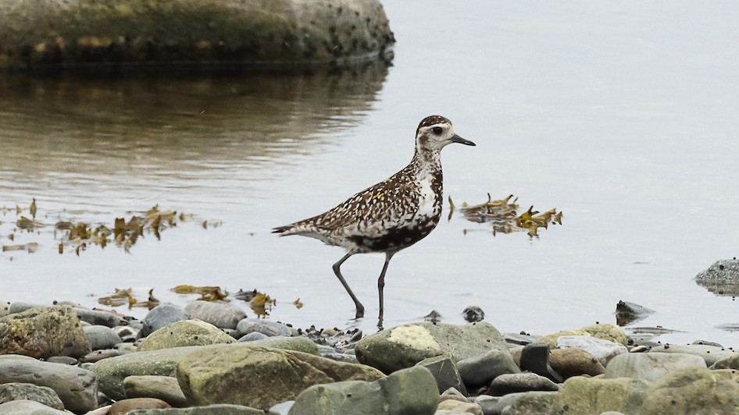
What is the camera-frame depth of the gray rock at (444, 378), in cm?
1432.8
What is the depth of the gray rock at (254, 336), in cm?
1703.1
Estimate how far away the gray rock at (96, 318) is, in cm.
1832.8
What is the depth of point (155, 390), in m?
13.883
